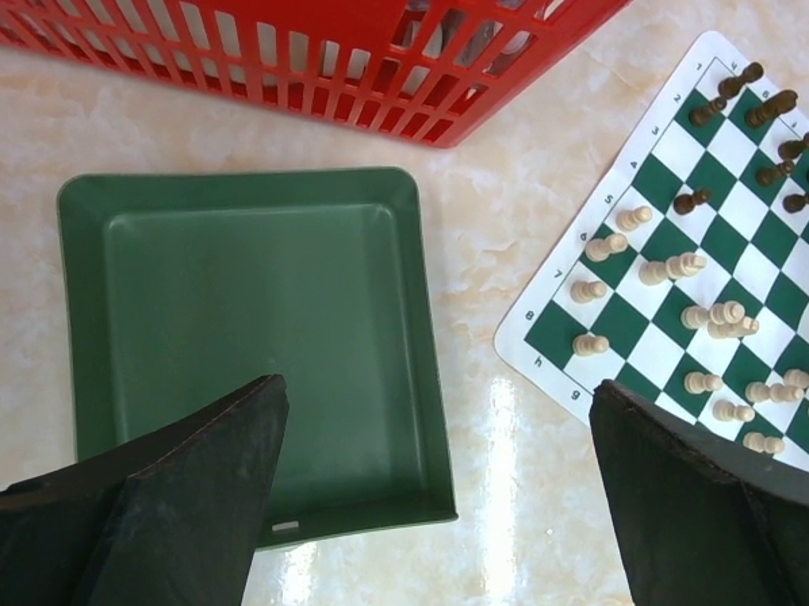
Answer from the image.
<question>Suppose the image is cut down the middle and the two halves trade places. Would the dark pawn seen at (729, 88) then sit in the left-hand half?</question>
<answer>yes</answer>
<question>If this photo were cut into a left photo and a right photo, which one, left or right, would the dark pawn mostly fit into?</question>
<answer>right</answer>
